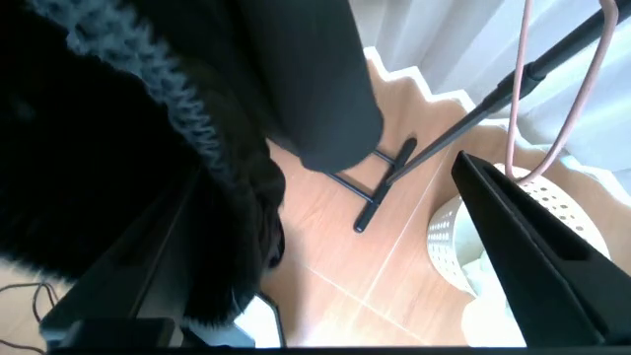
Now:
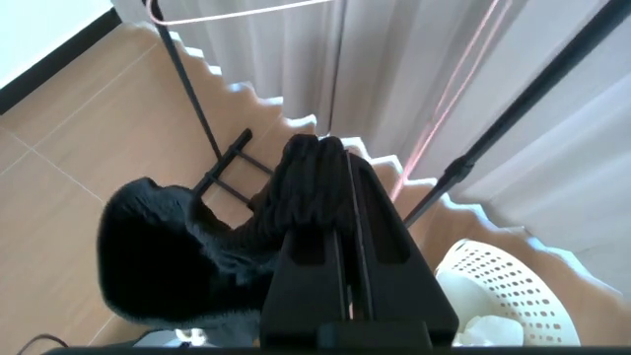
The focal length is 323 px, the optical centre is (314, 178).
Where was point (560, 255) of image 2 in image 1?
[595, 175]
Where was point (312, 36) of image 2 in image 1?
out of view
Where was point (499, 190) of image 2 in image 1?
[538, 104]
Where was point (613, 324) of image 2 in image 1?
out of view
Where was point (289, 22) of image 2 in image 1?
out of view
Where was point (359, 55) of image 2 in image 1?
out of view
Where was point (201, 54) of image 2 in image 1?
out of view
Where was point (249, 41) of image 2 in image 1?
out of view
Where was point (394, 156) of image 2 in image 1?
[417, 65]
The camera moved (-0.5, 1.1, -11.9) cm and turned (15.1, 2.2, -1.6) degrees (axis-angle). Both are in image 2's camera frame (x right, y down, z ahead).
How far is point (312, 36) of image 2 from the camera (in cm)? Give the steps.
In image 1: out of view, so can't triangulate
Depth ~ 107.5 cm
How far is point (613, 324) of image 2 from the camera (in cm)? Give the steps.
In image 1: out of view, so can't triangulate
Depth ~ 120.8 cm
